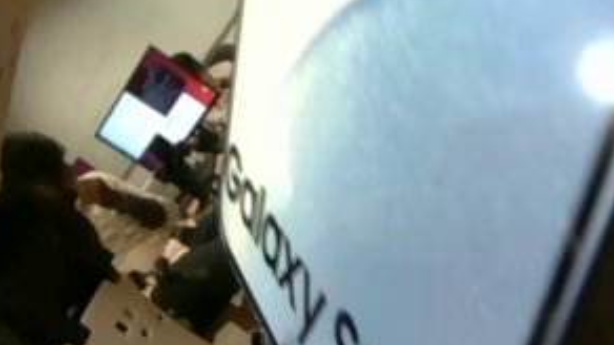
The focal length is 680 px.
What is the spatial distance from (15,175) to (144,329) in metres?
0.116

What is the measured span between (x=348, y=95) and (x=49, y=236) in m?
0.345

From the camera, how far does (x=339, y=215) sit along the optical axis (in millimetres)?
73

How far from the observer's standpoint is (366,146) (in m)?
0.070

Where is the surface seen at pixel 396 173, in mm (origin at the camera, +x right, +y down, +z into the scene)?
(8, 0, 64)

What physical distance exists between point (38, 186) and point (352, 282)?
36.3 cm

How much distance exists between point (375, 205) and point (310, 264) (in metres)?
0.015

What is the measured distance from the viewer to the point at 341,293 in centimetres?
7.1

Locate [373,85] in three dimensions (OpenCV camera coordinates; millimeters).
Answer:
(6, -9, 69)

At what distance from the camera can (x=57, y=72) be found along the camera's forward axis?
4036 mm

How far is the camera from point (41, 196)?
39.0 cm

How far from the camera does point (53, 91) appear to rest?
4053 mm

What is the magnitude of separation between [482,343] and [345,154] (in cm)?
2.8

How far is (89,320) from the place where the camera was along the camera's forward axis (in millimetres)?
379

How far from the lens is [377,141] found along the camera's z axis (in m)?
0.068

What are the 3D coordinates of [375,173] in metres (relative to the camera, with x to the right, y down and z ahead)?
(0.007, 0.000, 0.067)

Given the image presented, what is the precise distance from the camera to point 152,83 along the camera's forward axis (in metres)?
3.005
